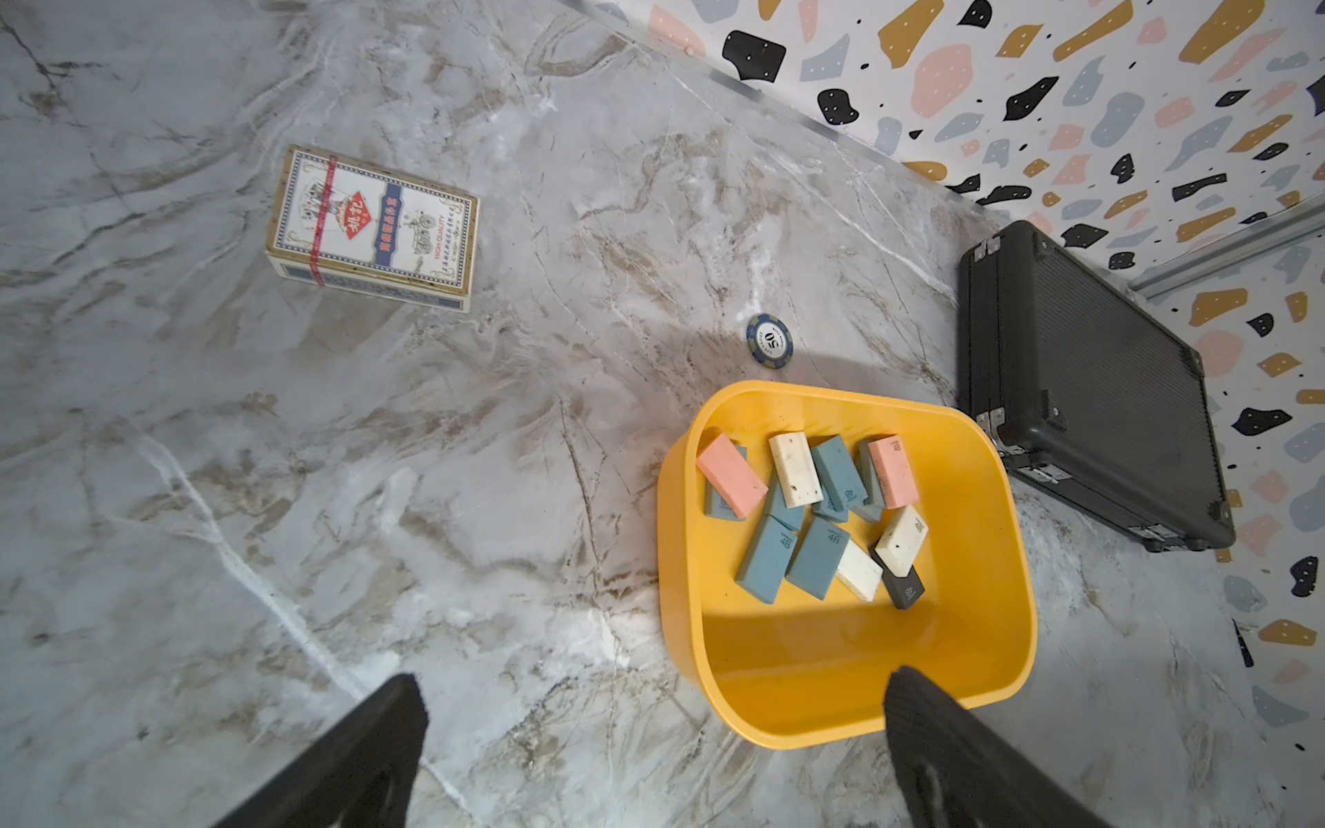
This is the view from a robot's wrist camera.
[request] How wide does the card pack measure?
[reply] About 60 millimeters
[request] closer to camera: the card pack or the poker chip?
[reply] The card pack
